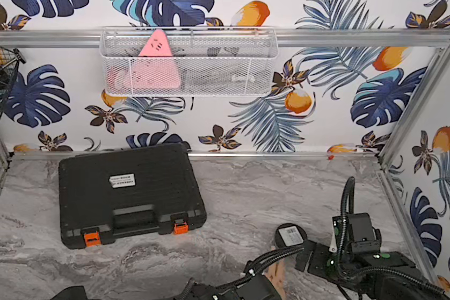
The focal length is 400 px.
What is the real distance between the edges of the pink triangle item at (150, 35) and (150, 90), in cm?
11.9
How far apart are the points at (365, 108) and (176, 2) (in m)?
0.62
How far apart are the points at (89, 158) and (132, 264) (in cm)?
34.2
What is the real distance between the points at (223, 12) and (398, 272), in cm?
67.2
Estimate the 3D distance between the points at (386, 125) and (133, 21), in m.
0.80
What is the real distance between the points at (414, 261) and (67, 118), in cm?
102.6
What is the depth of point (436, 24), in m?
0.95
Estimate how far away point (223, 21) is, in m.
0.94
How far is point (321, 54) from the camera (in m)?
1.00
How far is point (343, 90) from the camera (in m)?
1.09
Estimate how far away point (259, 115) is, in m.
1.17
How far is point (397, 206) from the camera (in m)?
1.17
